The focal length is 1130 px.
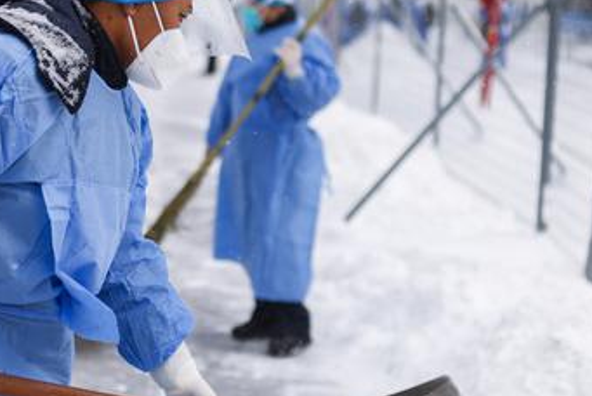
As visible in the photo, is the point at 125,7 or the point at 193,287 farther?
the point at 193,287

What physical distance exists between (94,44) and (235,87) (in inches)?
131

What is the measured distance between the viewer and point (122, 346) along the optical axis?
233 cm

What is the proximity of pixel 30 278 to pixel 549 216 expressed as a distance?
18.3 feet

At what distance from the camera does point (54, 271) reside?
1.92 meters

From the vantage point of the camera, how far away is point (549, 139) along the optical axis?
6.45 m

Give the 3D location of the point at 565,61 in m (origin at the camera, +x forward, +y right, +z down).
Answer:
(6.86, 1.61, -0.82)

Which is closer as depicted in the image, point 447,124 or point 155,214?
point 155,214

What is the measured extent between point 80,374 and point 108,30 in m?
2.92

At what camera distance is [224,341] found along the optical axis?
5.36m

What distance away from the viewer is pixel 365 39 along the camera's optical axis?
17117 millimetres

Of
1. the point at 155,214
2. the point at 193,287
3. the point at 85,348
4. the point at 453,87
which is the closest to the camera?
the point at 85,348

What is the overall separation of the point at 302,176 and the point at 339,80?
1.52 ft

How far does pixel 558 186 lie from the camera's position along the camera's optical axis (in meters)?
7.98

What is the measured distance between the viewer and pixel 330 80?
16.6ft

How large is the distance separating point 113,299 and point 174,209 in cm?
331

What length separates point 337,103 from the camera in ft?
43.7

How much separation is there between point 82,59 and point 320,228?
5439 millimetres

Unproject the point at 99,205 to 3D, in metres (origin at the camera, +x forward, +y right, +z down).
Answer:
(2.02, -0.35, 0.01)

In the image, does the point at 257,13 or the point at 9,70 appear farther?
the point at 257,13

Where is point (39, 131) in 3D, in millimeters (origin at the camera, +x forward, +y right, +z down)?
(1864, -424, -110)

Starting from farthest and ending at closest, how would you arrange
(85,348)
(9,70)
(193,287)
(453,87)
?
(453,87)
(193,287)
(85,348)
(9,70)

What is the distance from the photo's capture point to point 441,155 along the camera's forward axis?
980 cm
